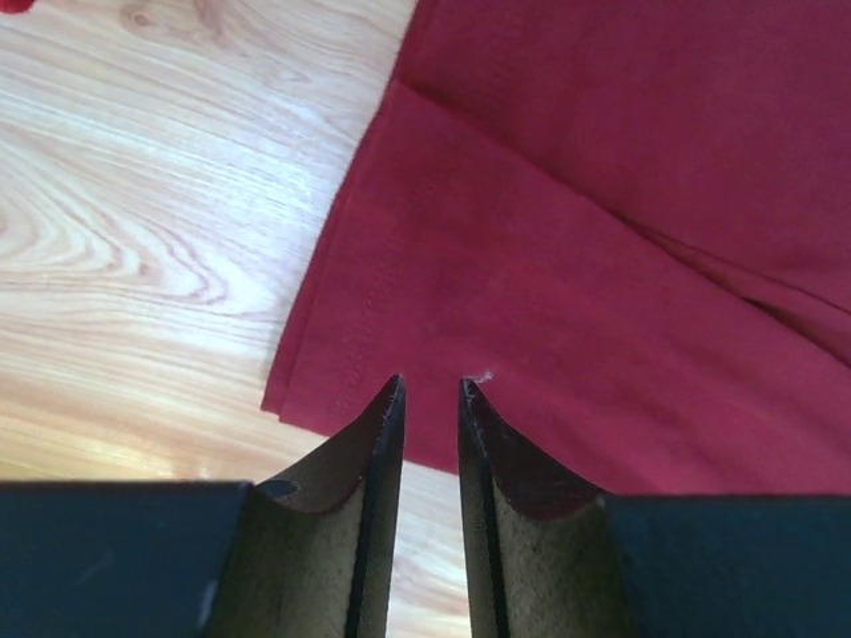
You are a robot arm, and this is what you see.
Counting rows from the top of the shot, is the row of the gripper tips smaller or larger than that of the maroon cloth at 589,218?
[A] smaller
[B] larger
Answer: B
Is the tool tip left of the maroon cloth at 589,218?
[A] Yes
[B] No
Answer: A
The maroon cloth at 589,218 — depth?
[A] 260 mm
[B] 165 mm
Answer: B
